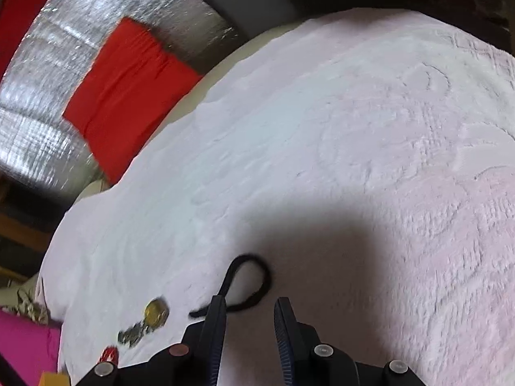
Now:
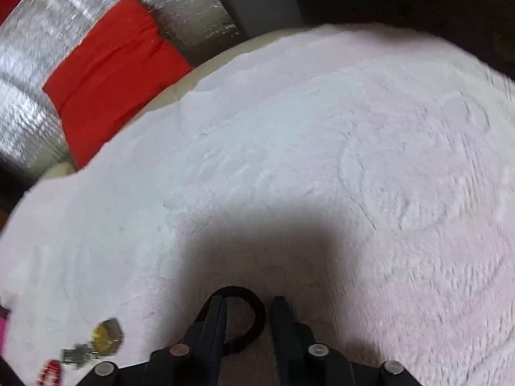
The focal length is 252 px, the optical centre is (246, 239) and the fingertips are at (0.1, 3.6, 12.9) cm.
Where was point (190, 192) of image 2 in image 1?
[211, 188]
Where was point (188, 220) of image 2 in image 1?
[212, 210]
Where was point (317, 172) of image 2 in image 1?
[303, 158]
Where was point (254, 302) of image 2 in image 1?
[262, 264]
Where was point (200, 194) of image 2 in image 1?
[219, 189]
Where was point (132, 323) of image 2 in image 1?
[175, 297]
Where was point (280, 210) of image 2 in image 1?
[278, 192]
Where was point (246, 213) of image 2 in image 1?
[254, 198]
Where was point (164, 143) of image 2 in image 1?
[185, 151]
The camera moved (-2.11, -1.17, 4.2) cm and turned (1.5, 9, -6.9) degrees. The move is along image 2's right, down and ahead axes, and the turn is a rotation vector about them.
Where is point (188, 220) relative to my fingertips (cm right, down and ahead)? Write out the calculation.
In image 1: (212, 210)
Lens distortion: small
Corrected for the turn = (212, 210) rotated by (-1.5, -9, 6.9) degrees = (174, 209)
Shift in x = 174 - 188 = -14 px
Pixels from centre = 174 - 246 = -72 px
Depth = (focal length * move right - pixels from centre * move ahead) / shift = (252 * (-2.11) - (-72) * 4.2) / (-14) = (-531.72 - (-302.4)) / (-14) = -229.32 / (-14) = 16.4 cm
Right of the camera = (x - centre x) * depth / focal length = (188 - 246) * 16.4 / 252 = -3.8 cm
Down from the camera = (y - centre y) * depth / focal length = (220 - 239) * 16.4 / 252 = -1.2 cm
Offset = (right, down, depth) - fingertips = (-3.8, -1.2, 16.4) - (0.1, 3.6, 12.9) = (-3.9, -4.8, 3.5) cm
Between the fingers? no
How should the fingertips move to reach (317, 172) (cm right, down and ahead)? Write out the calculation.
In image 1: (303, 158)
Lens distortion: small
Corrected for the turn = (303, 158) rotated by (-1.5, -9, 6.9) degrees = (271, 172)
Shift in x = 271 - 317 = -46 px
Pixels from centre = 271 - 246 = 25 px
Depth = (focal length * move right - pixels from centre * move ahead) / shift = (252 * (-2.11) - 25 * 4.2) / (-46) = (-531.72 - 105) / (-46) = -636.72 / (-46) = 13.8 cm
Right of the camera: about 4.1 cm
Down from the camera: about -3.9 cm
Offset = (right, down, depth) - fingertips = (4.1, -3.9, 13.8) - (0.1, 3.6, 12.9) = (4.0, -7.5, 0.9) cm
Between the fingers? no
